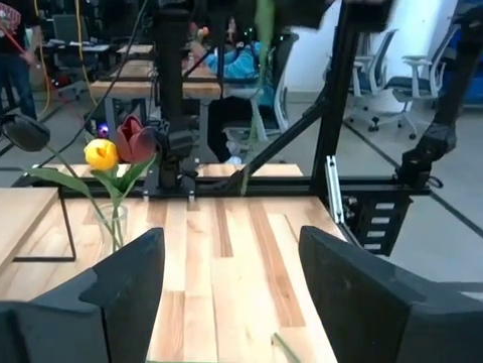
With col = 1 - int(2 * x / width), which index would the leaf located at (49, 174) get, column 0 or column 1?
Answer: column 1
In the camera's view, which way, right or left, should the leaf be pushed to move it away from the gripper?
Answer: left
